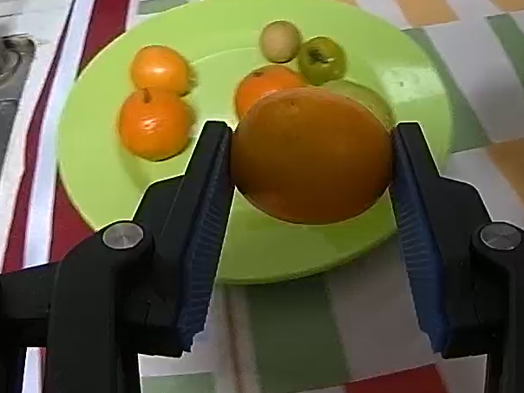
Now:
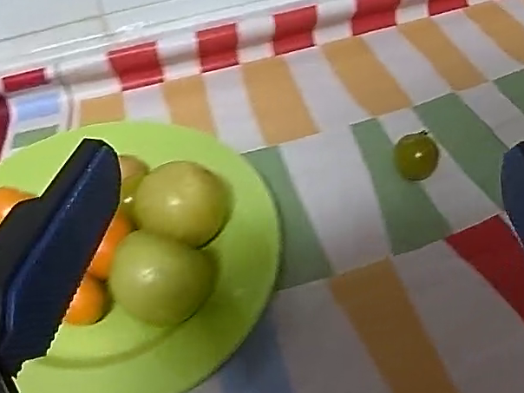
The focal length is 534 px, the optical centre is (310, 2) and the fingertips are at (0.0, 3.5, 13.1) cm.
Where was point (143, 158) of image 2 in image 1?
[296, 26]
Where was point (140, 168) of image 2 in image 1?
[300, 34]
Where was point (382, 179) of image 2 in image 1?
[521, 66]
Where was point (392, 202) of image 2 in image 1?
out of view
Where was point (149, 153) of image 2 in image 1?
[302, 22]
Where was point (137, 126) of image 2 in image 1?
out of view
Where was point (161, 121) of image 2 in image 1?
out of view
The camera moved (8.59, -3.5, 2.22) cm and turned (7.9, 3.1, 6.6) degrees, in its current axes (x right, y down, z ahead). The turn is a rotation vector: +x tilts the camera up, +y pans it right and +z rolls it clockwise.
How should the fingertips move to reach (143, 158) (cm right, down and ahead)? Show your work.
In image 1: (296, 26)
Lens distortion: too large to triangulate
Depth ~ 33.0 cm
Right of the camera ~ -11.0 cm
Down from the camera ~ 10.3 cm
Offset = (right, down, depth) - fingertips = (-11.0, 10.3, 33.0) - (0.0, 3.5, 13.1) = (-11.0, 6.8, 19.9) cm
Between the fingers? no
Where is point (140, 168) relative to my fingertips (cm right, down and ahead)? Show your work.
In image 1: (300, 34)
Lens distortion: too large to triangulate
Depth ~ 31.1 cm
Right of the camera ~ -10.6 cm
Down from the camera ~ 10.4 cm
Offset = (right, down, depth) - fingertips = (-10.6, 10.4, 31.1) - (0.0, 3.5, 13.1) = (-10.6, 6.9, 18.0) cm
Between the fingers? no
